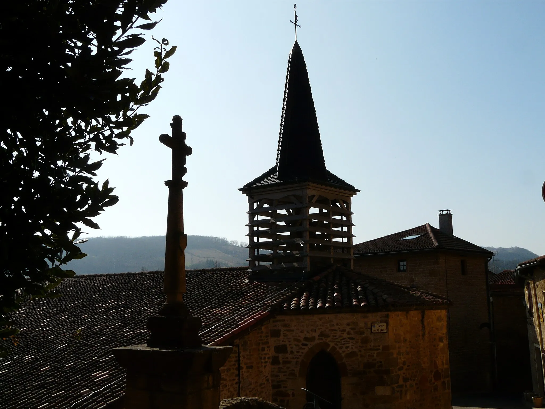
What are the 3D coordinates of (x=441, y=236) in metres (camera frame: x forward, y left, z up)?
(27.75, -8.84, -1.69)

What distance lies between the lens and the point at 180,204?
545 cm

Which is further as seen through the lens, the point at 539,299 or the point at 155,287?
the point at 539,299

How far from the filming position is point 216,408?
4.96 m

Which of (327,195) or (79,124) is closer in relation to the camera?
(79,124)

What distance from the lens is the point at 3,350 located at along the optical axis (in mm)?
4637

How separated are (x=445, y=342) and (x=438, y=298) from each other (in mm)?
1230

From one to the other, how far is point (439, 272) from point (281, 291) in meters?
13.3

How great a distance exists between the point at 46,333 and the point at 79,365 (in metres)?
3.88

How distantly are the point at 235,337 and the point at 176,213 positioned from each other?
23.6 ft

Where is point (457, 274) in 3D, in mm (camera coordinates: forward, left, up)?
(26266, -9157, -3466)

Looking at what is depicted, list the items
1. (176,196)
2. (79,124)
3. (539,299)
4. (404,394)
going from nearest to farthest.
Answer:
(79,124)
(176,196)
(404,394)
(539,299)

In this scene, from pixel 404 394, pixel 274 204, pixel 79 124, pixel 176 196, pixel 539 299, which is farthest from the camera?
pixel 539 299

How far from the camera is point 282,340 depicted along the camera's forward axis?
13.0 metres

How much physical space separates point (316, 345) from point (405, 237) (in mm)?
17273

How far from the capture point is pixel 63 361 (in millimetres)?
13180

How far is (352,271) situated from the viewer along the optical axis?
1617 cm

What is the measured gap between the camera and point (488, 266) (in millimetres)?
29688

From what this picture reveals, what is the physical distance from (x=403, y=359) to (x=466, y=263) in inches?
631

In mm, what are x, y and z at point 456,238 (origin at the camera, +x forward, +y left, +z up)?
(29156, -10150, -1898)

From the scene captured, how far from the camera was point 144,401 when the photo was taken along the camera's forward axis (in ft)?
15.8

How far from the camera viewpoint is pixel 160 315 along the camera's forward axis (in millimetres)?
5230

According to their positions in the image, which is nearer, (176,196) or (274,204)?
(176,196)
